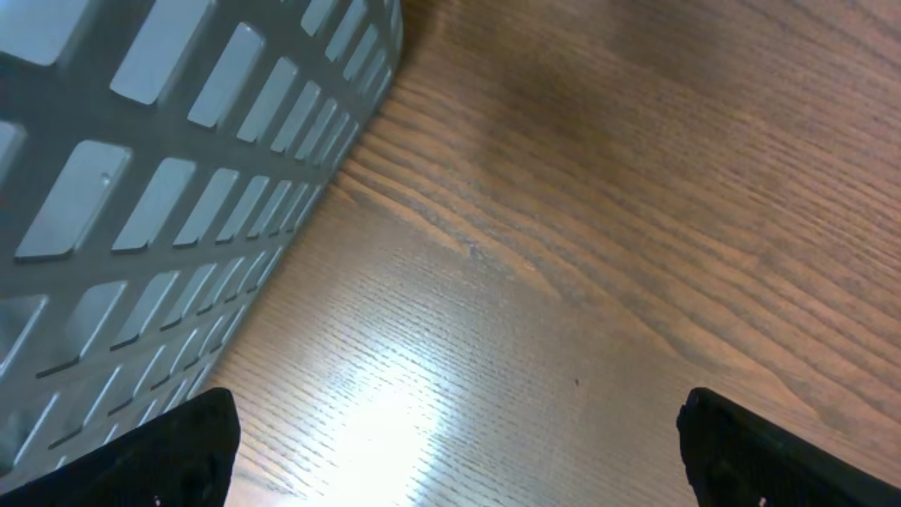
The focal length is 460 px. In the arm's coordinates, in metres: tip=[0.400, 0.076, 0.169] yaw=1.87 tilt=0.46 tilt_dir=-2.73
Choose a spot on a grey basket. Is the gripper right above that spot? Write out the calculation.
Grey basket: pixel (189, 104)
Going straight down, the gripper lands at: (469, 310)
Offset right in the picture ≈ -0.061 m
Offset up in the picture ≈ 0.068 m
Picture right, in the arm's axes = (cos(yaw), sin(yaw)) = (cos(1.87), sin(1.87)) = (-0.295, 0.956)
Picture up, in the arm's axes = (-sin(yaw), cos(yaw)) = (-0.956, -0.295)
Move = offset right × picture right + offset up × picture up = -0.061 × (-0.295, 0.956) + 0.068 × (-0.956, -0.295) = (-0.047, -0.078) m
Goal = tip + move = (0.400, 0.076) + (-0.047, -0.078) = (0.353, -0.002) m
Length of the move = √((-0.047)² + (-0.078)²) = 0.091 m
Lined up (within 0.02 m)? 0.091 ≥ 0.02, so no
